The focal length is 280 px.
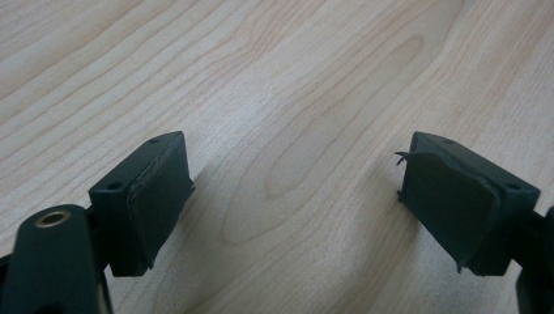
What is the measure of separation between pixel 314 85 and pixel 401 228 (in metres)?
0.07

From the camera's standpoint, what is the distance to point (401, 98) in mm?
119

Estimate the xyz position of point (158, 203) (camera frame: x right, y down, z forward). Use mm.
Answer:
(-30, 12, 72)

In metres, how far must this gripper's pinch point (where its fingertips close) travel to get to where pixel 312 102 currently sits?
0.03

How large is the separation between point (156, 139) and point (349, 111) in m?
0.07

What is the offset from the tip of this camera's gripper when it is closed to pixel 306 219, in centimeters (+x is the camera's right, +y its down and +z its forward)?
(0.0, 1.9, -1.4)

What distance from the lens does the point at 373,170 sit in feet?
0.35

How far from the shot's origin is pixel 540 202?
0.09 metres

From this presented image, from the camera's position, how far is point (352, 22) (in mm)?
136

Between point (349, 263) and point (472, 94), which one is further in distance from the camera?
point (472, 94)

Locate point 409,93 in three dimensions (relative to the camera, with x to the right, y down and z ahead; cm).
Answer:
(5.6, -2.7, 12.0)

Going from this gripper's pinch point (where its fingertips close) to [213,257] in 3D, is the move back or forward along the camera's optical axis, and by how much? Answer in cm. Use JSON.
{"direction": "back", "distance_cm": 1.9}

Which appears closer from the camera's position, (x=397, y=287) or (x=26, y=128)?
(x=397, y=287)

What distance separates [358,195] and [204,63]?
0.09 metres

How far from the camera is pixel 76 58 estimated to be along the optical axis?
4.98 inches

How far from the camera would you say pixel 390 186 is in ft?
0.34

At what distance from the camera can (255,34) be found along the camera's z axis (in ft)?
0.43

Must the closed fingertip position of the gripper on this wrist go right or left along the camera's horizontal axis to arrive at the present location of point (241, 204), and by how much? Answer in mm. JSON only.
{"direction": "left", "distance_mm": 23}

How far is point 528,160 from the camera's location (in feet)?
0.35

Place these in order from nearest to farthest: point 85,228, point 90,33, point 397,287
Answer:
point 85,228
point 397,287
point 90,33

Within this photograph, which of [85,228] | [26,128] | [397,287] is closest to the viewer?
[85,228]

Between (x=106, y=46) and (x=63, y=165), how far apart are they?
0.194 ft

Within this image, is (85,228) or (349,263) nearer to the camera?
(85,228)

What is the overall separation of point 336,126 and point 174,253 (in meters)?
0.07

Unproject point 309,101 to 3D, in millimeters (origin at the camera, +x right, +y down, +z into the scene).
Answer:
(13, -23, 118)

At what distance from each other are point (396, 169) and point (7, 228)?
5.46 inches

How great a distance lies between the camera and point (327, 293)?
3.48 inches
